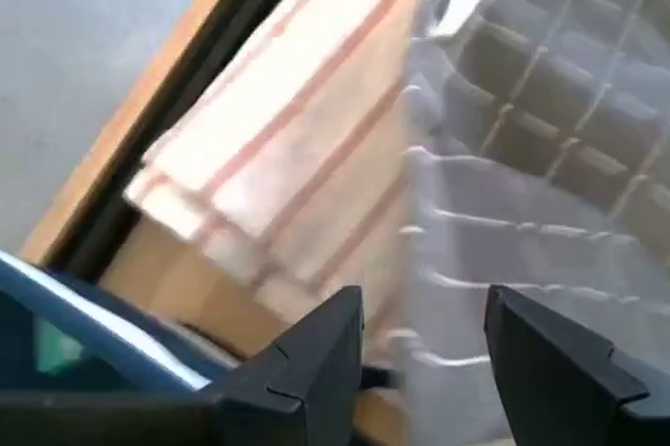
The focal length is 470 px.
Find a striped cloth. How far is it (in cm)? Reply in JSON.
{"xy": [270, 181], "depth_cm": 21.3}
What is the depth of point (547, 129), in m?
0.24
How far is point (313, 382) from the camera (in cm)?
6.4
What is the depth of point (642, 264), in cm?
23.8
